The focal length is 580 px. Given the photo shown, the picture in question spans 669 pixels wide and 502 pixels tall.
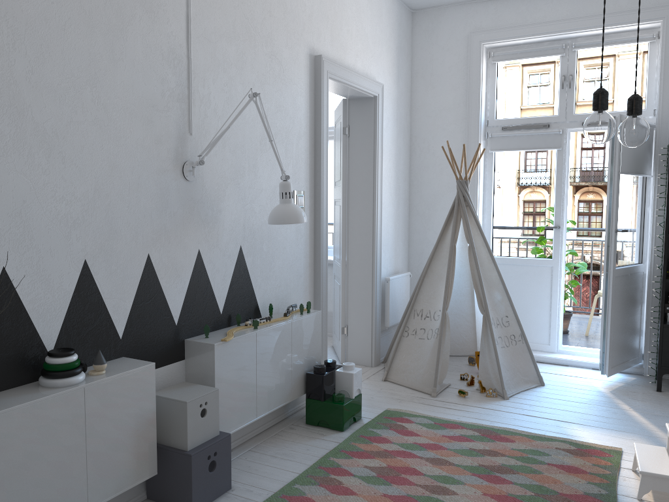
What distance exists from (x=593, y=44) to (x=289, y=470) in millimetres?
3824

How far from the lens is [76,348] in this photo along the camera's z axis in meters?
2.16

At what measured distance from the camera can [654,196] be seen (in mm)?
4188

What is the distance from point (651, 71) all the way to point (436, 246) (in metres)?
2.05

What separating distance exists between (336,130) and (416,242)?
1201 mm

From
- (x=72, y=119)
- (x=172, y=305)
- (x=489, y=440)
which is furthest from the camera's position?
(x=489, y=440)

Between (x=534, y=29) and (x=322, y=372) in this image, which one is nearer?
(x=322, y=372)

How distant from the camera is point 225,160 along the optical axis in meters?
2.87

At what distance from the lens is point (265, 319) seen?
9.96ft

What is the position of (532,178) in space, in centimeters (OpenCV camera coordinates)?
(162, -63, 474)

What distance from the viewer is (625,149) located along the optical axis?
395cm

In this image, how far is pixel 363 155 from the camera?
439 cm

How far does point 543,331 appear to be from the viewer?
4.77 m

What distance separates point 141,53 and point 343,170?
7.45 ft

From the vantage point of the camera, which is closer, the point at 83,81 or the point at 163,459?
the point at 83,81

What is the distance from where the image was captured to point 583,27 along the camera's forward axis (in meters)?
4.33

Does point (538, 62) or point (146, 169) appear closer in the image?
point (146, 169)

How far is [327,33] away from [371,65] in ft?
2.22

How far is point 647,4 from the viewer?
13.6 feet

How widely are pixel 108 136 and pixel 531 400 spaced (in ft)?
9.74

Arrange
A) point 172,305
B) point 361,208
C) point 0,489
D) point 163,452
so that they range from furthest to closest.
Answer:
point 361,208 > point 172,305 > point 163,452 > point 0,489

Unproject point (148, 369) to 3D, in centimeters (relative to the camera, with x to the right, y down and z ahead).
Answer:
(-72, 44, 225)

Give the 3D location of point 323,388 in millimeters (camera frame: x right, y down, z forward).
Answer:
(-60, 742, 3239)
